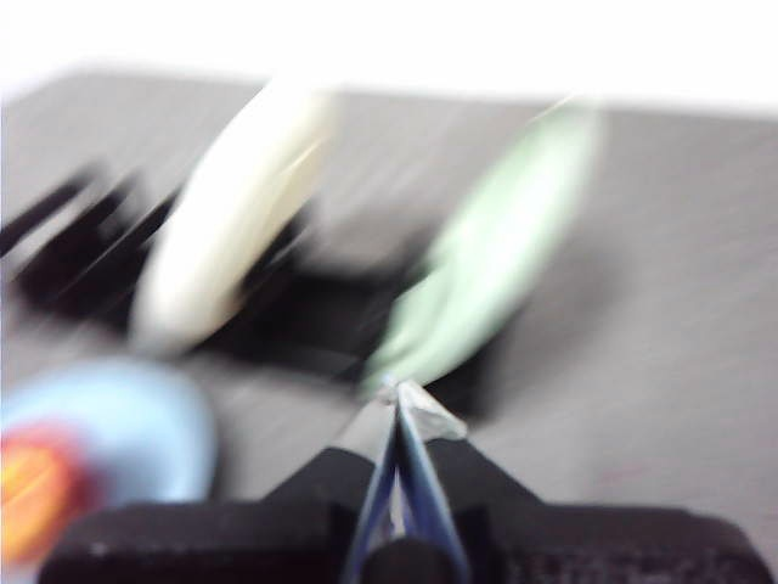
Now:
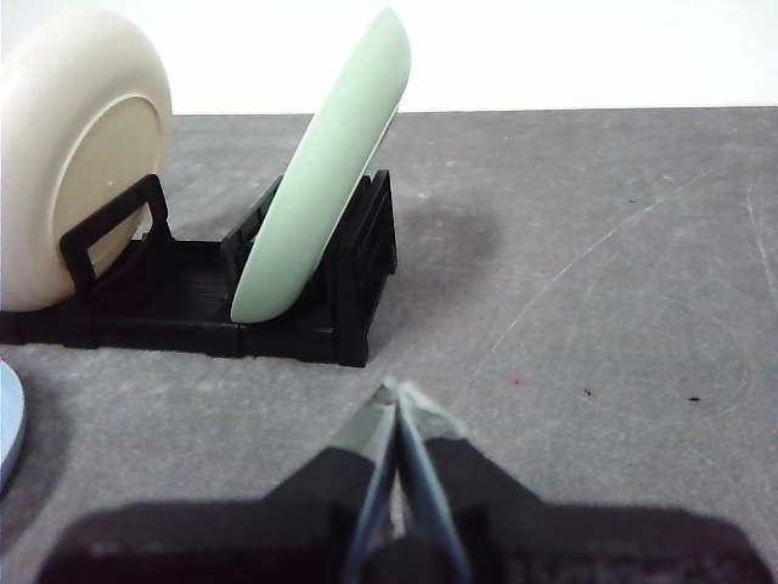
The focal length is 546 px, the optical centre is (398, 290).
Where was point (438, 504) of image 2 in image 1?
on the gripper
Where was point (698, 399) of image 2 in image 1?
out of view
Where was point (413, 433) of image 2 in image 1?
on the gripper
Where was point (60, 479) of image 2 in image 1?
hidden
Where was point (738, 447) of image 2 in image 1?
out of view
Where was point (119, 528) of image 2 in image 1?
on the gripper
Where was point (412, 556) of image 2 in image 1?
on the gripper
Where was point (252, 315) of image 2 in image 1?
hidden
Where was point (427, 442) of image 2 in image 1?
on the gripper
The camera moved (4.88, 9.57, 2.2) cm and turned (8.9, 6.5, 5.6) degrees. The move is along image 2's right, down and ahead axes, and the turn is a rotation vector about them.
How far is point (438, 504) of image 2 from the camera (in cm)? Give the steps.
In image 1: it moves with the camera, so can't triangulate
Depth by eye ≈ 8.2 cm
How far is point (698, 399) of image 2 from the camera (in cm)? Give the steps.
In image 1: out of view, so can't triangulate
Depth by eye ≈ 28.2 cm
